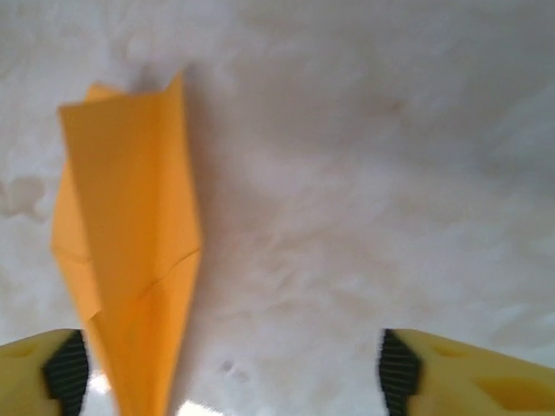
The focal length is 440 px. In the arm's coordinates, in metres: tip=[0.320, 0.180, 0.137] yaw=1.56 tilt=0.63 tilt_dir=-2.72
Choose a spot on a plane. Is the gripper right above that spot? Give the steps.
Plane: pixel (132, 236)
Spot straight below the gripper: (308, 284)
Error right in the picture ≈ -0.083 m
Error up in the picture ≈ 0.024 m
Picture right, in the arm's axes = (cos(yaw), sin(yaw)) = (cos(1.56), sin(1.56)) = (0.011, 1.000)
Picture up, in the arm's axes = (-sin(yaw), cos(yaw)) = (-1.000, 0.011)
Move = error right * picture right + error up * picture up = -0.083 * (0.011, 1.000) + 0.024 * (-1.000, 0.011) = (-0.025, -0.083) m
Target = tip + move = (0.320, 0.180) + (-0.025, -0.083) = (0.295, 0.097) m
Length of the move = sqrt((-0.025)^2 + (-0.083)^2) = 0.087 m
Lined up (within 0.02 m)? 0.087 >= 0.02, so no
